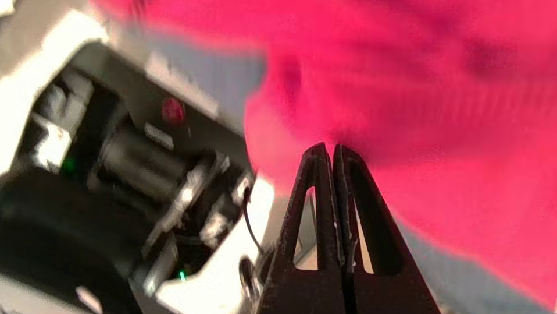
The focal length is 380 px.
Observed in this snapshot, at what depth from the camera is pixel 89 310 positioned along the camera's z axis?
0.281m

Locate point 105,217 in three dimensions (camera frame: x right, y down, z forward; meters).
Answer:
(-0.169, 0.060, 0.373)

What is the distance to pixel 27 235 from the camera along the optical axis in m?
0.312

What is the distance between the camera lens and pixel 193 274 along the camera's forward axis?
2.100 feet

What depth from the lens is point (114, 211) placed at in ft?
1.285

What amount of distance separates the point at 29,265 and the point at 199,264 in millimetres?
378

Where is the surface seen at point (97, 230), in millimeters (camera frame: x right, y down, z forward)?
(-169, 70, 356)

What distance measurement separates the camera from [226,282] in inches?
24.33

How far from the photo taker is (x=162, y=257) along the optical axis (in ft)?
1.263

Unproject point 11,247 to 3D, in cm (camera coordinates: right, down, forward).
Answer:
(-20.4, 6.9, 29.3)

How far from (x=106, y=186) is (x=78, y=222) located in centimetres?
28.7

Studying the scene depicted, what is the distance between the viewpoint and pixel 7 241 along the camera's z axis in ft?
0.968

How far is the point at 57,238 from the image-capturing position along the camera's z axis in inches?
12.96

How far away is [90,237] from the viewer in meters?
0.348

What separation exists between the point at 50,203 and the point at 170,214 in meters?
0.290
